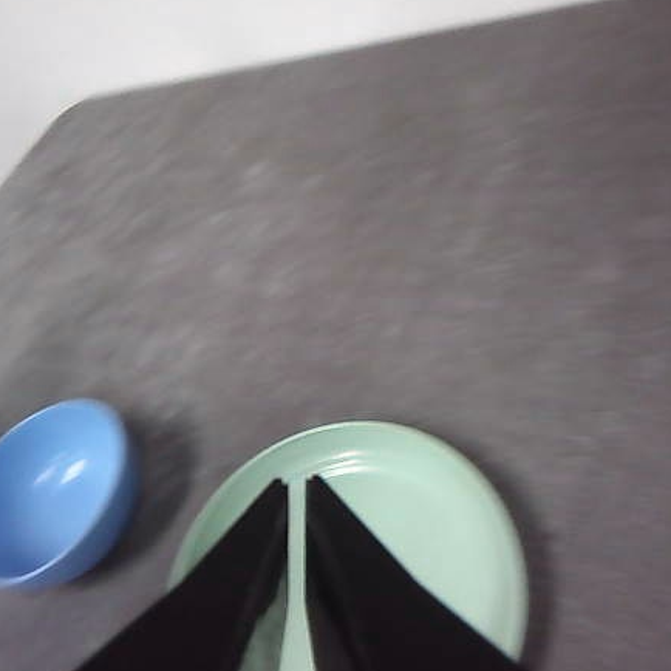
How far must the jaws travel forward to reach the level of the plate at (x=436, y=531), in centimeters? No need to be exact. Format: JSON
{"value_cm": 22}
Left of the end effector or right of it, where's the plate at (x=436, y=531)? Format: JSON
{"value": "right"}
